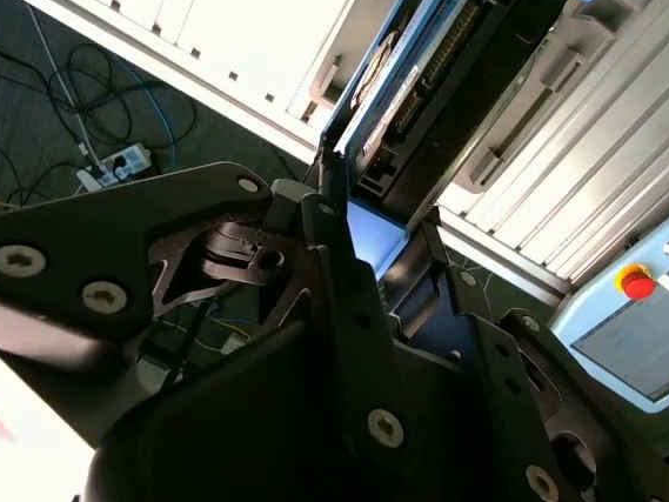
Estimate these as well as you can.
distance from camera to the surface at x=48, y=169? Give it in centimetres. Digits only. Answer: 140.5
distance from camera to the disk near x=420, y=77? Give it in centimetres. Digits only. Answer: 12.1
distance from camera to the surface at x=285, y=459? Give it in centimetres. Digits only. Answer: 6.3
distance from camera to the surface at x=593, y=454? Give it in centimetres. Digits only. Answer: 9.6
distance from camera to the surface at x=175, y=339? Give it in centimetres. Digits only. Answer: 171.9
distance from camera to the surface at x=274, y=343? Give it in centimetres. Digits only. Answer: 8.0
